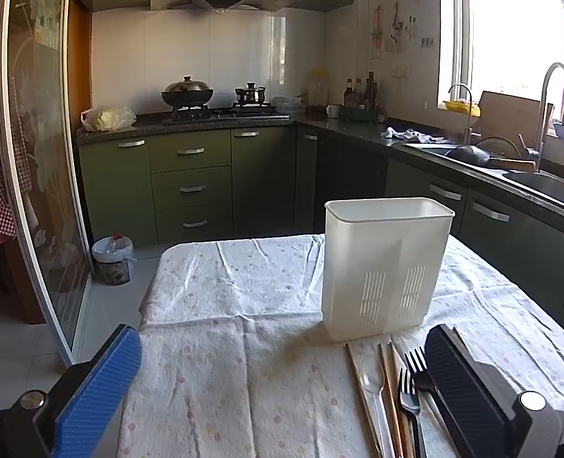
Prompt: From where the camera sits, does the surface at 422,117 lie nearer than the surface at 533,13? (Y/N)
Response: N.

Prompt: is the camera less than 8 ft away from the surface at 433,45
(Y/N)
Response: Y.

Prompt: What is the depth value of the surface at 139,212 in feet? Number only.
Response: 6.2

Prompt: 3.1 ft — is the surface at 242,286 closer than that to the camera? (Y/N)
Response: Y.

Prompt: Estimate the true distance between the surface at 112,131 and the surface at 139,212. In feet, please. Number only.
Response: 1.6

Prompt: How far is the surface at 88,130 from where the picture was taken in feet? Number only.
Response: 5.4

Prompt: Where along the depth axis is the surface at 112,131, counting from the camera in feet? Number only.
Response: 5.4

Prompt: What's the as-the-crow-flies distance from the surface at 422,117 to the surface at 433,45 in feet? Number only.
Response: 1.4

